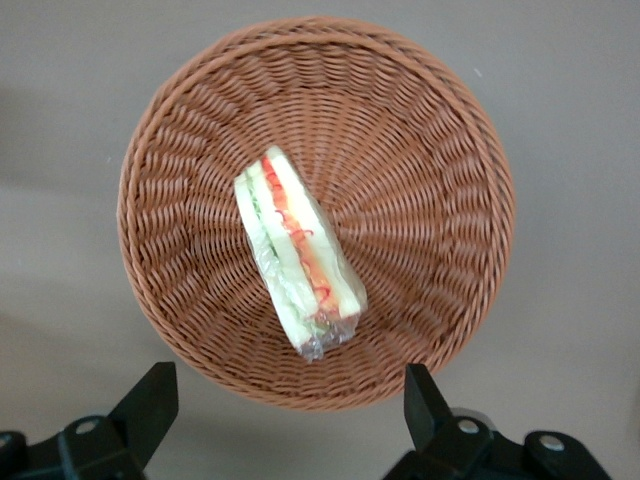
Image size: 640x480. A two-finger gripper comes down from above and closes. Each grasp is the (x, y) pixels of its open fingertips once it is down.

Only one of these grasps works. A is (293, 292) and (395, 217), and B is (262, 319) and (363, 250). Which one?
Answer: B

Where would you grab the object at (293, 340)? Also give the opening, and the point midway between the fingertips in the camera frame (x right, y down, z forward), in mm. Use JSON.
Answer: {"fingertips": [[257, 300], [351, 242]], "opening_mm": 73, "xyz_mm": [-13, 17, 252]}

